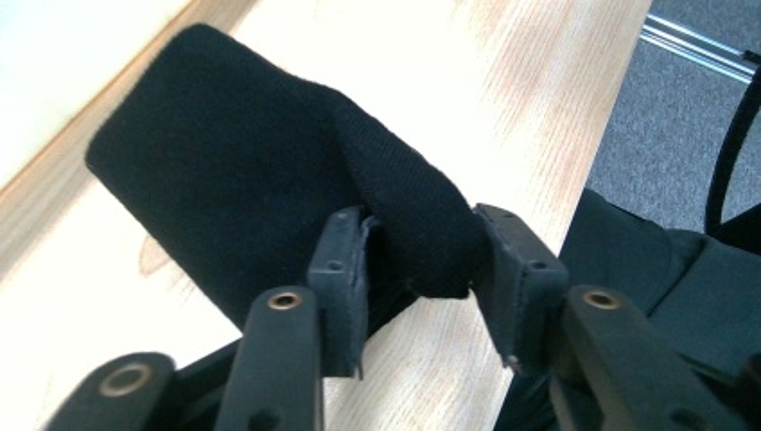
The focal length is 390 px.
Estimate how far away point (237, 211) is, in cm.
9.4
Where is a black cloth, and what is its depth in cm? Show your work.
Location: (236, 149)
Edge pixels: (211, 299), (363, 112)
Size in pixels = sqrt((363 - 211)^2 + (299 - 112)^2) = 241 px
Real size: about 5.9 cm
Depth = focal length * real size / size in pixels = 390 * 5.9 / 241 = 9.5 cm
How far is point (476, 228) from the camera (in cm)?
8.9
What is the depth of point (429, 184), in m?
0.089
